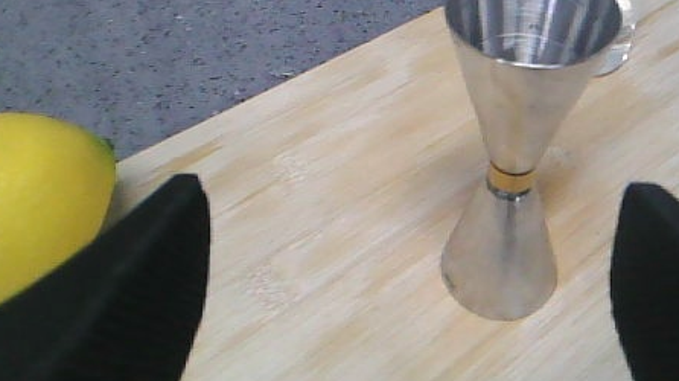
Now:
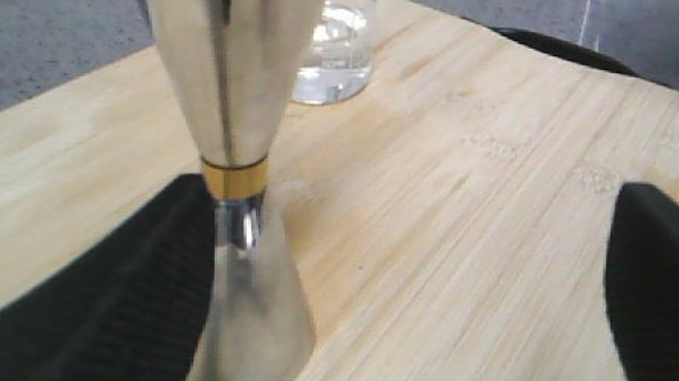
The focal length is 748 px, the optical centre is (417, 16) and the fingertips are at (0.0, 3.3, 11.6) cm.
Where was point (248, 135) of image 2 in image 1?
[523, 159]
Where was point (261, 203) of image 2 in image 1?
[528, 195]
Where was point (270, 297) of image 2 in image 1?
[527, 257]
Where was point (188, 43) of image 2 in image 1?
[491, 109]
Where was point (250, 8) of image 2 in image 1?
[533, 99]
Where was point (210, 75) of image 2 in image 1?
[503, 127]
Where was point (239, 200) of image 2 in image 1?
[513, 193]
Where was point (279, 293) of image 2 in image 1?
[533, 254]
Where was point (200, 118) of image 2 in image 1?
[493, 144]
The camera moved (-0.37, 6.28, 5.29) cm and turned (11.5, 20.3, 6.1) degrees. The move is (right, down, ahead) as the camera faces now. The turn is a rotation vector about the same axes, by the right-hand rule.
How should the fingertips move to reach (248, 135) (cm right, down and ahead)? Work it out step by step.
Match in image 1: (523, 159)
Lens distortion: small
With the camera's turn undone = (523, 159) rotated by (-11.5, -20.3, -6.1) degrees = (277, 328)
Shift in y = 328 - 135 = 193 px
Pixels from centre = 328 - 16 = 312 px
Depth = (focal length · move down - pixels from centre · move ahead) / shift = (748 · 6.28 - 312 · 5.29) / 193 = (4697.44 - 1650.48) / 193 = 3046.96 / 193 = 15.8 cm
Right of the camera = (x - centre x) · depth / focal length = (248 - 417) · 15.8 / 748 = -3.6 cm
Down from the camera = (y - centre y) · depth / focal length = (135 - 16) · 15.8 / 748 = 2.5 cm
Offset = (right, down, depth) - fingertips = (-3.6, 2.5, 15.8) - (0.0, 3.3, 11.6) = (-3.6, -0.8, 4.2) cm
Would the fingertips close on that exact spot? no
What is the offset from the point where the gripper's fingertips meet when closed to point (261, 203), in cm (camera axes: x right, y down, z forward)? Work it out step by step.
Match in image 1: (528, 195)
Lens distortion: small
With the camera's turn undone = (528, 195) rotated by (-11.5, -20.3, -6.1) degrees = (287, 368)
Shift in y = 368 - 203 = 165 px
Pixels from centre = 368 - 16 = 352 px
Depth = (focal length · move down - pixels from centre · move ahead) / shift = (748 · 6.28 - 352 · 5.29) / 165 = (4697.44 - 1862.08) / 165 = 2835.36 / 165 = 17.2 cm
Right of the camera = (x - centre x) · depth / focal length = (261 - 417) · 17.2 / 748 = -3.6 cm
Down from the camera = (y - centre y) · depth / focal length = (203 - 16) · 17.2 / 748 = 4.3 cm
Offset = (right, down, depth) - fingertips = (-3.6, 4.3, 17.2) - (0.0, 3.3, 11.6) = (-3.6, 1.0, 5.6) cm
Would the fingertips close on that exact spot? no
